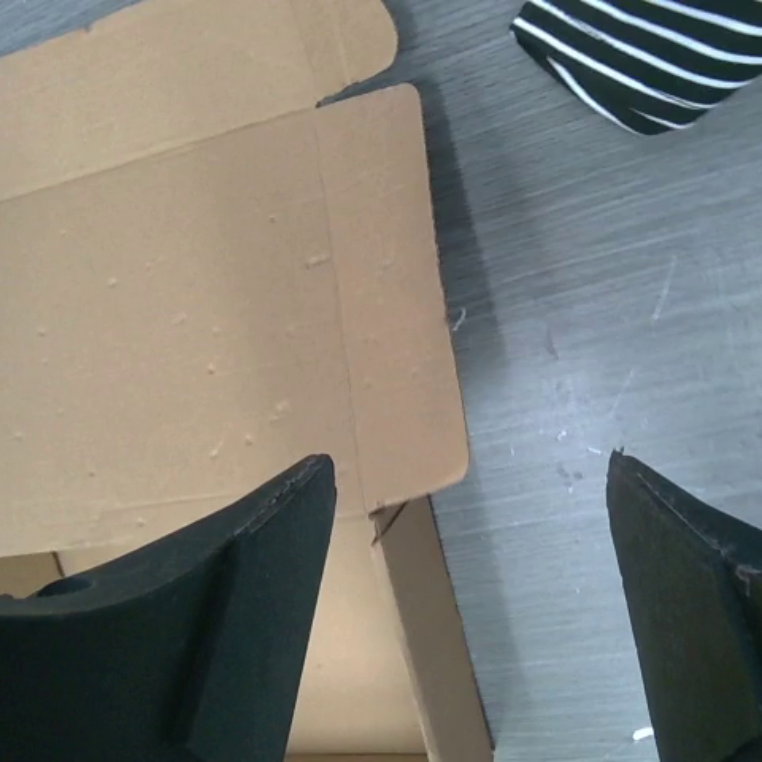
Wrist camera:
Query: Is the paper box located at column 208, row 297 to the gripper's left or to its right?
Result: left
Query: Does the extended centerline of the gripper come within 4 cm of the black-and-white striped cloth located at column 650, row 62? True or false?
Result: false
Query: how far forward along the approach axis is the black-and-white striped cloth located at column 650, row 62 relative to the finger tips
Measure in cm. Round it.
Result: approx. 15 cm
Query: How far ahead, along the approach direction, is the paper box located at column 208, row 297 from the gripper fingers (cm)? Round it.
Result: approx. 13 cm
